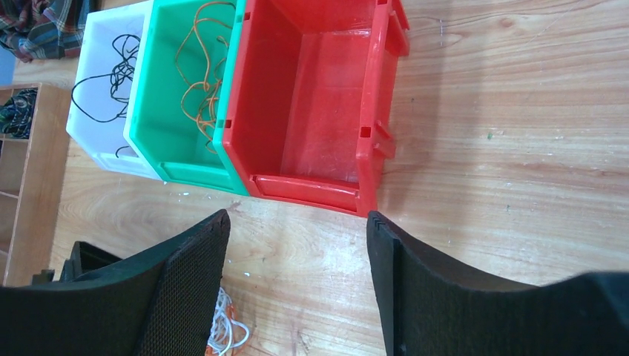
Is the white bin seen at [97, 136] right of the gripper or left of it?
Left
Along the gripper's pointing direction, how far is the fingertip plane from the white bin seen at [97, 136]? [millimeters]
205 millimeters
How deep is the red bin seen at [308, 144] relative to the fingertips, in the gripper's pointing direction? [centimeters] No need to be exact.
14 centimeters
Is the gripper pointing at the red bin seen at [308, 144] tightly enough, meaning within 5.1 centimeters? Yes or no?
No
